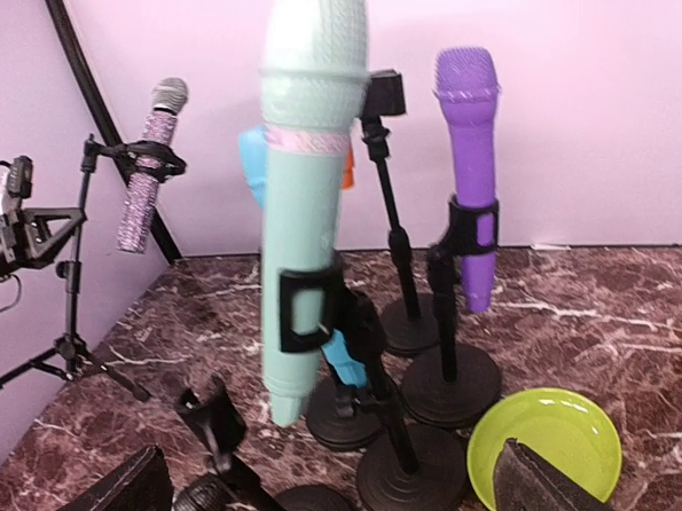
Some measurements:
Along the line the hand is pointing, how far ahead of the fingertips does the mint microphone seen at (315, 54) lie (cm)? 8.7 cm
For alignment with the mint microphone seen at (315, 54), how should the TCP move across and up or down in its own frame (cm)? 0.7 cm to the left, then 10.4 cm up
